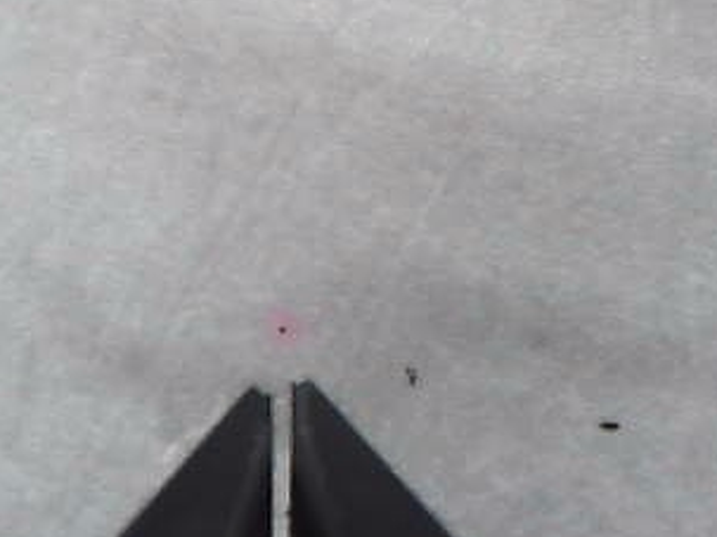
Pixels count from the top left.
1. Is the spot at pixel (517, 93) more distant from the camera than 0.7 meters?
no
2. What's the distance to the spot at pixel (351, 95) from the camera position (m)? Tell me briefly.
Looks like 0.32 meters.
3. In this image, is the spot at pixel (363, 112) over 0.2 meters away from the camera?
yes
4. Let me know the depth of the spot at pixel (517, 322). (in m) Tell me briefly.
0.30 meters from the camera.
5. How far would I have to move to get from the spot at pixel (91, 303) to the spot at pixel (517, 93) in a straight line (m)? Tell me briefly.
Around 0.14 meters.
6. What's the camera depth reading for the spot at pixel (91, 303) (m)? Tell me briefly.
0.30 meters.
